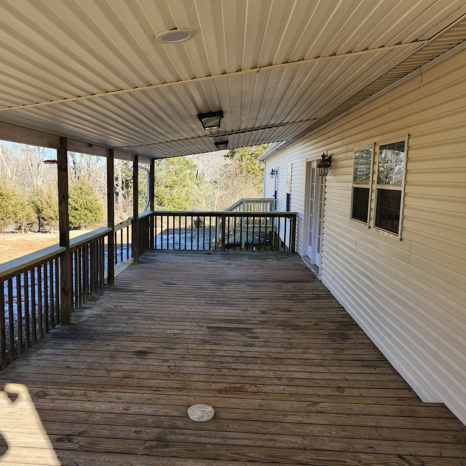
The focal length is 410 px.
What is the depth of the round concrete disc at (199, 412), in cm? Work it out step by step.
Endpoints: (187, 412), (214, 412)
Real size ≈ 18.8 cm
Apparent size = 214 - 187 = 27 px
Depth = focal length * real size / apparent size = 410 * 18.8 / 27 = 285.5 cm
